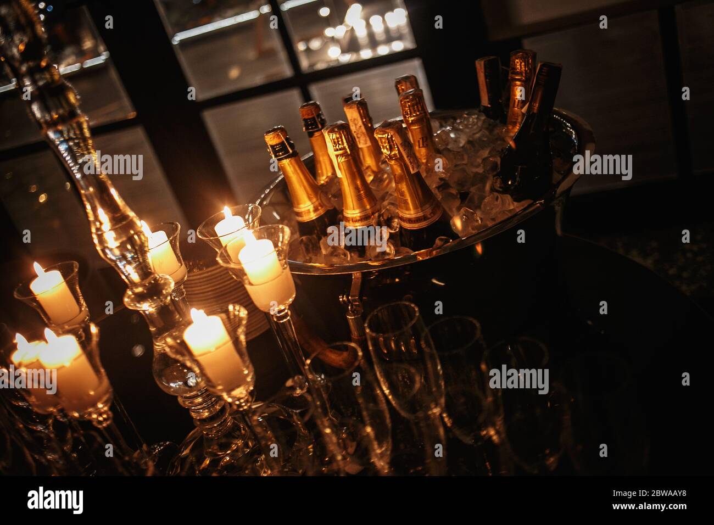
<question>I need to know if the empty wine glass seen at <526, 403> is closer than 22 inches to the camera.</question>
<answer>No</answer>
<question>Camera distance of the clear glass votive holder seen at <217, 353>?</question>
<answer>33.6 inches</answer>
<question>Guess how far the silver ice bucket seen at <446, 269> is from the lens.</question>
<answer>38.5 inches</answer>
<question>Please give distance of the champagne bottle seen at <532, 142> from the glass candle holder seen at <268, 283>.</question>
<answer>19.0 inches</answer>
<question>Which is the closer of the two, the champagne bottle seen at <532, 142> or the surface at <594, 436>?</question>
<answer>The surface at <594, 436></answer>
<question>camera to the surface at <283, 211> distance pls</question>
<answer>52.7 inches</answer>
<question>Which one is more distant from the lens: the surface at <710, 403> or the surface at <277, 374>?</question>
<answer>The surface at <277, 374></answer>
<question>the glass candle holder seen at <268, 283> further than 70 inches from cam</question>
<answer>No</answer>
